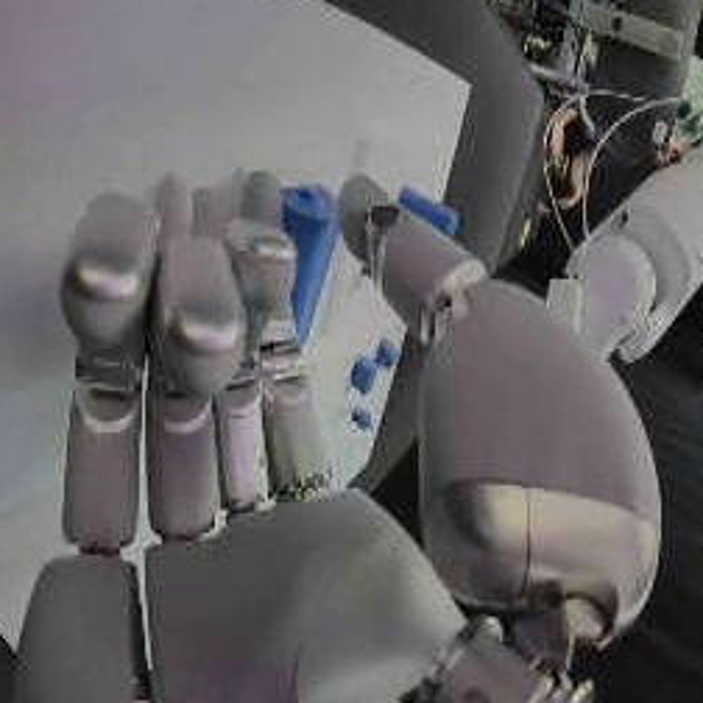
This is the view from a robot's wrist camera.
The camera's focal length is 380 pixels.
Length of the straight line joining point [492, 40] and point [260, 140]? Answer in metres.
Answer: 0.285 m
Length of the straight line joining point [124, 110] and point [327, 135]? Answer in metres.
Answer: 0.102 m
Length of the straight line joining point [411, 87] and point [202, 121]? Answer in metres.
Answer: 0.151 m
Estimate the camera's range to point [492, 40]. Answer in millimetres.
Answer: 293 mm
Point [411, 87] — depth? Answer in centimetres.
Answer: 21.3 cm
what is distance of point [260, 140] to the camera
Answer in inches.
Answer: 5.6 in
